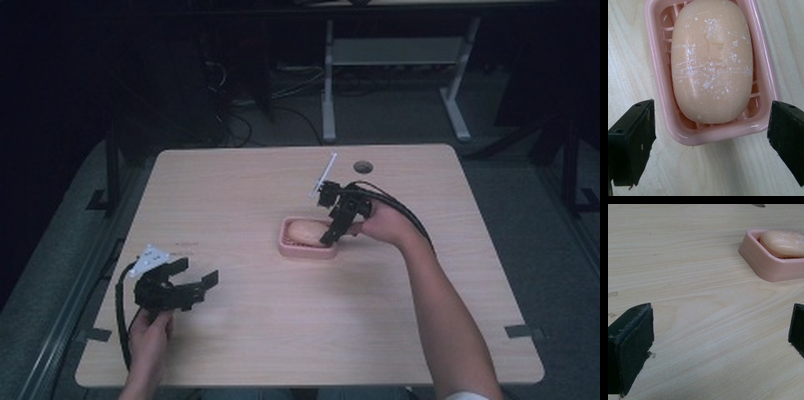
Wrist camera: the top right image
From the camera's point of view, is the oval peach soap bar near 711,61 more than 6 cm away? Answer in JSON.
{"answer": true}
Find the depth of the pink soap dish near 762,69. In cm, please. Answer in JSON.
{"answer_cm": 13.4}
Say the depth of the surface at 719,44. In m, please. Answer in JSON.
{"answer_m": 0.116}
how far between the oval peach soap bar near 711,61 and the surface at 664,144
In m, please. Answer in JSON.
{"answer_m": 0.087}
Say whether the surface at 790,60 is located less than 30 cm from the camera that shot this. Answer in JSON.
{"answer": true}
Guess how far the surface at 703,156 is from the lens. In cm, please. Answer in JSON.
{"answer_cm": 15.7}
